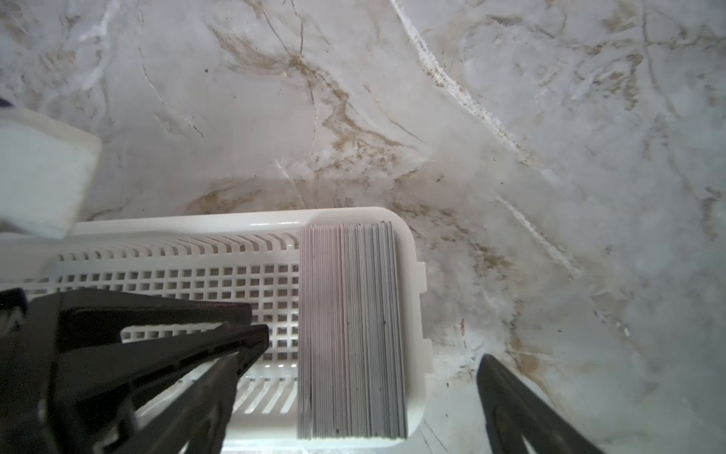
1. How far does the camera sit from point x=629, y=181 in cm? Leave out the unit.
17.1
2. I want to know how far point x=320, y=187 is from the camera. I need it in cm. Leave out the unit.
18.3
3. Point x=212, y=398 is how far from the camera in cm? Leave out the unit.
8.0
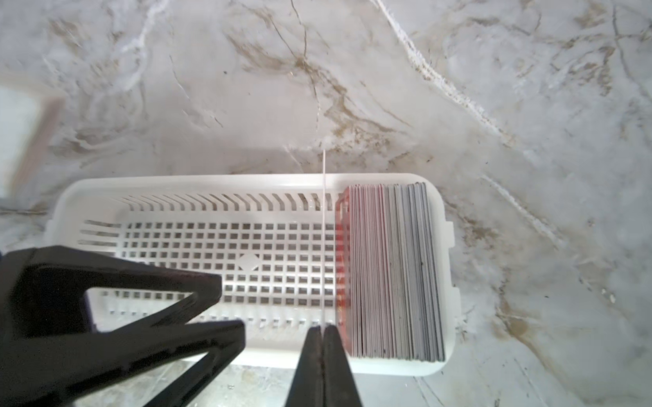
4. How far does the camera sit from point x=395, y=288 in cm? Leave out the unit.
13.9
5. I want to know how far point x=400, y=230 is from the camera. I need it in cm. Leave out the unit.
14.5
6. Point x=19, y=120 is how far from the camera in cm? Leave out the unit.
6.4
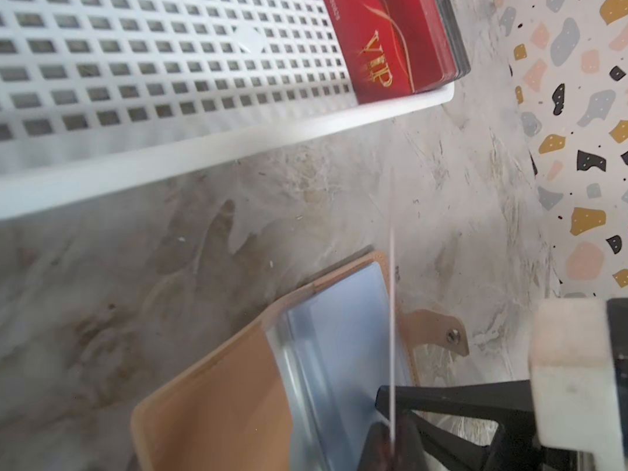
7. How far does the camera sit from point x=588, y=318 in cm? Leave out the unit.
9.8
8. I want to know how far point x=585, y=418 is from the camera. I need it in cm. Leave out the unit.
8.5
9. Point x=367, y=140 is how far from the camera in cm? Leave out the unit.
24.1
